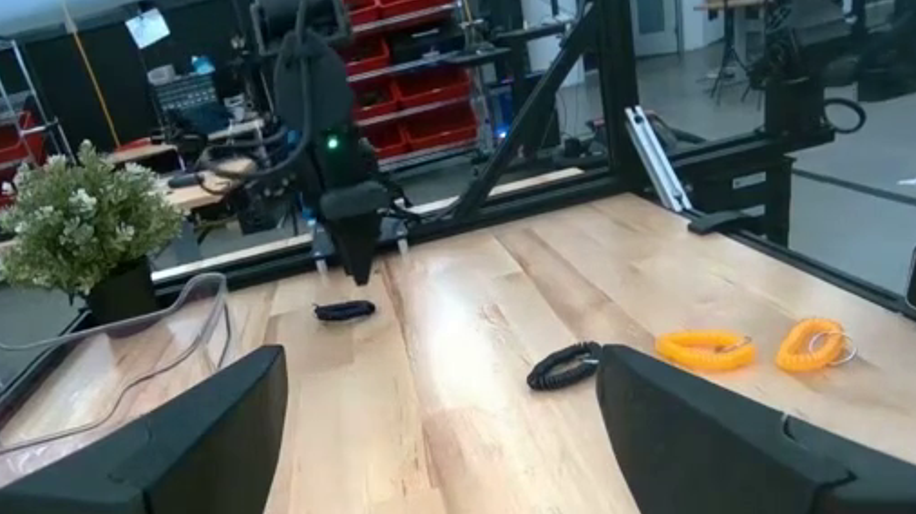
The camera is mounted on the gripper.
does the orange spring keychain near (717, 350) fall within 8 inches of gripper tips
No.

